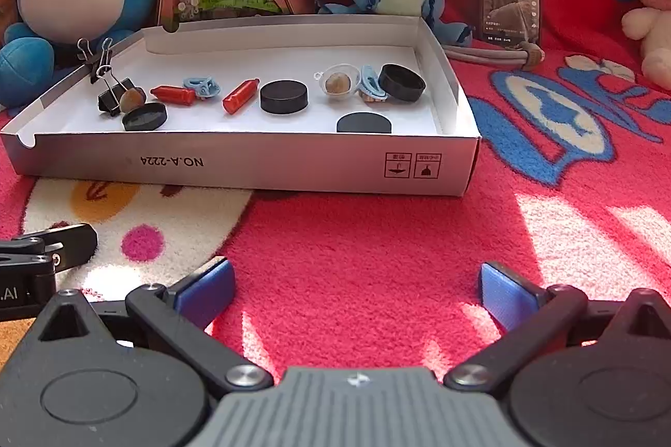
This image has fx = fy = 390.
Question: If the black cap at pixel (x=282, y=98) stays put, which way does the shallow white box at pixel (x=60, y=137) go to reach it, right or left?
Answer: right

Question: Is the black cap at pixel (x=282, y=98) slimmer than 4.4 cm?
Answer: yes

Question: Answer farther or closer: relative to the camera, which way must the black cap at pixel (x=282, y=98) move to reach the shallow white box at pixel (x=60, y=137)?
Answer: closer

